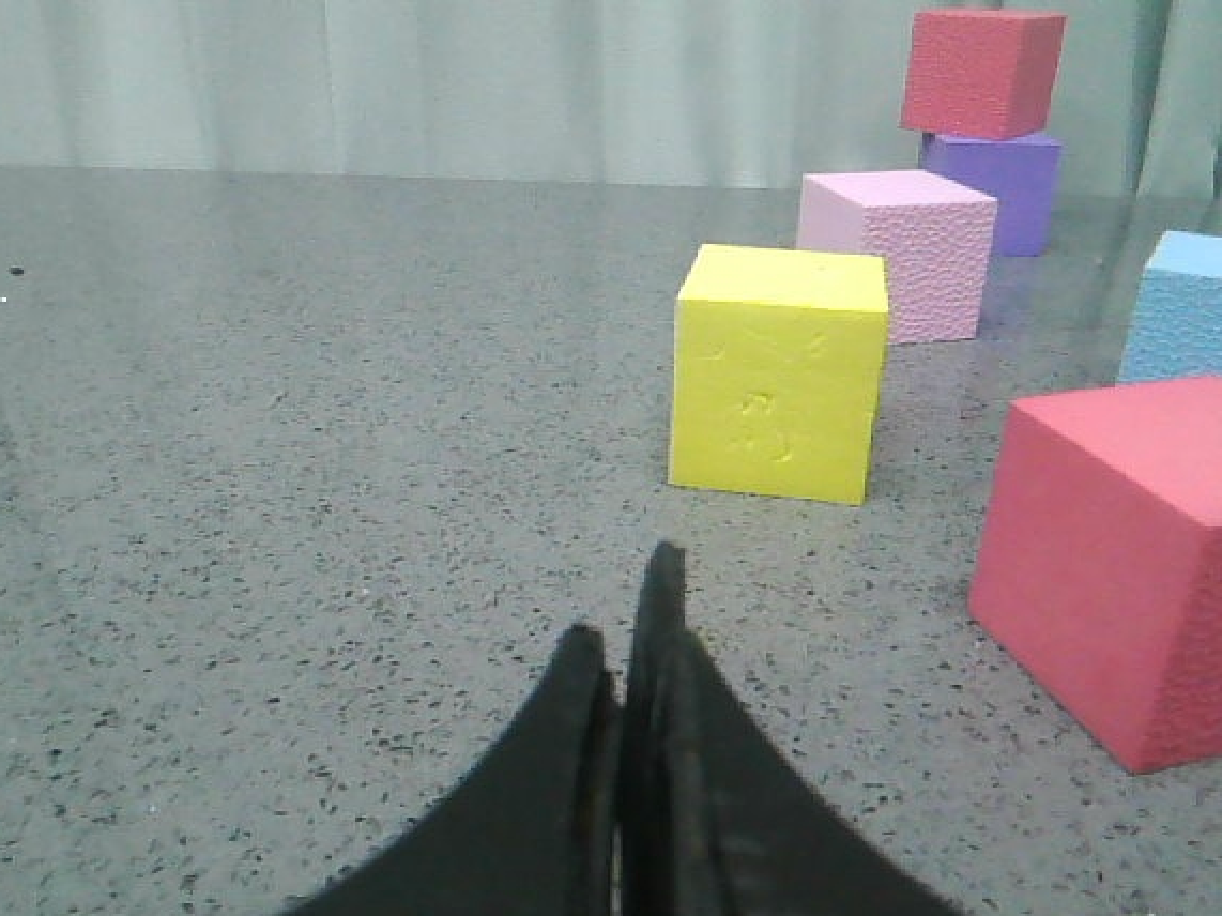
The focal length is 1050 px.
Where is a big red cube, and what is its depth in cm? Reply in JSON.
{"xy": [1169, 561], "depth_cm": 20.2}
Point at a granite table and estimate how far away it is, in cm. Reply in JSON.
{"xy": [279, 429], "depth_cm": 35.9}
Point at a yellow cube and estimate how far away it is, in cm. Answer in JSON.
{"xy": [780, 371], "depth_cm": 30.4}
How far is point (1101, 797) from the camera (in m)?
0.212
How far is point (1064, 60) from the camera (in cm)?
69.1
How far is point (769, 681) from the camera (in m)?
0.242
